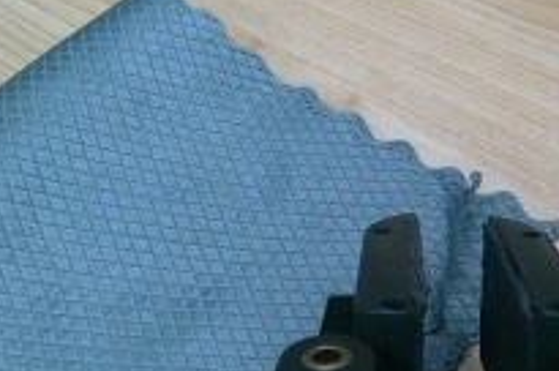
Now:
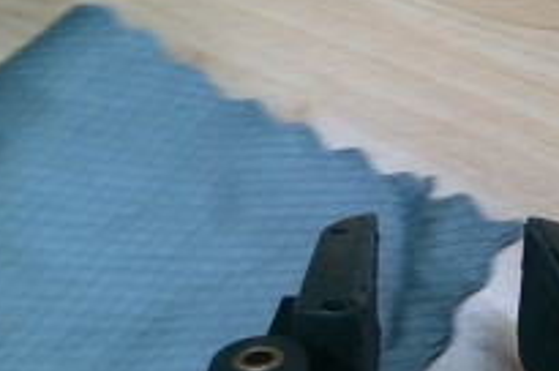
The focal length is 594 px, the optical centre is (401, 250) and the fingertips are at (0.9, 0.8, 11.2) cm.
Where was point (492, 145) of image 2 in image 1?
[536, 148]
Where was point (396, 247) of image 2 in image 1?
[439, 239]
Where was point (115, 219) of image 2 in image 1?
[170, 192]
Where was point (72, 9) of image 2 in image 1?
out of view
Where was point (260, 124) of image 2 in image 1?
[313, 111]
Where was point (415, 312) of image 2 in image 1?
[454, 302]
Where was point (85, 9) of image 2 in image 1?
out of view
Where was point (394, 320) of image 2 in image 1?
[435, 308]
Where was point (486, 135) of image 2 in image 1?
[531, 137]
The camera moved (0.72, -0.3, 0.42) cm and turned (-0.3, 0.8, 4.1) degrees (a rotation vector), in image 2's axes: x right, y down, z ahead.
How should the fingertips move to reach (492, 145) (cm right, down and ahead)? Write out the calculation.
In image 1: (536, 148)
Lens distortion: small
Without the rotation = (536, 148) rotated by (0.3, -0.8, -4.1) degrees = (520, 136)
Parallax in x = 520 − 492 = 28 px
Pixels from centre = 520 − 401 = 119 px
Depth = (focal length × move right − pixels from centre × move ahead) / parallax = (594 × 0.72 − 119 × 0.42) / 28 = (427.68 − 49.98) / 28 = 377.7 / 28 = 13.5 cm
Right of the camera = (x − centre x) × depth / focal length = (492 − 401) × 13.5 / 594 = 2.1 cm
Down from the camera = (y − centre y) × depth / focal length = (145 − 250) × 13.5 / 594 = -2.4 cm
Offset = (right, down, depth) − fingertips = (2.1, -2.4, 13.5) − (0.9, 0.8, 11.2) = (1.2, -3.2, 2.3) cm
Is that point where the fingertips would close? no
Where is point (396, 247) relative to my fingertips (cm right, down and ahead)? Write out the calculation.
In image 1: (439, 239)
Lens distortion: small
Without the rotation = (439, 239) rotated by (0.3, -0.8, -4.1) degrees = (430, 234)
Parallax in x = 430 − 396 = 34 px
Pixels from centre = 430 − 401 = 29 px
Depth = (focal length × move right − pixels from centre × move ahead) / parallax = (594 × 0.72 − 29 × 0.42) / 34 = (427.68 − 12.18) / 34 = 415.5 / 34 = 12.2 cm
Right of the camera = (x − centre x) × depth / focal length = (396 − 401) × 12.2 / 594 = -0.1 cm
Down from the camera = (y − centre y) × depth / focal length = (247 − 250) × 12.2 / 594 = -0.1 cm
Offset = (right, down, depth) − fingertips = (-0.1, -0.1, 12.2) − (0.9, 0.8, 11.2) = (-1.0, -0.9, 1.0) cm
Is that point where the fingertips would close? maybe
